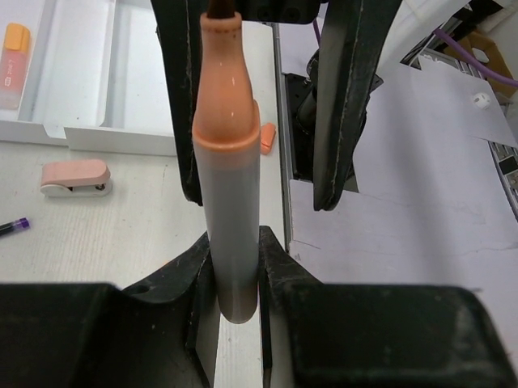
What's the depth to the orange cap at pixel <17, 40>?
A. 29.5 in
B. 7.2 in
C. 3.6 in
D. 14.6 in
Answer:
D.
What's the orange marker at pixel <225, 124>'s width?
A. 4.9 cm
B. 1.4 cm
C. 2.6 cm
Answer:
B.
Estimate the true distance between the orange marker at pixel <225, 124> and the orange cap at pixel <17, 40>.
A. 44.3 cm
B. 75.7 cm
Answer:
A.
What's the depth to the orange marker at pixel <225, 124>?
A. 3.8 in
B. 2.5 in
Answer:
B.
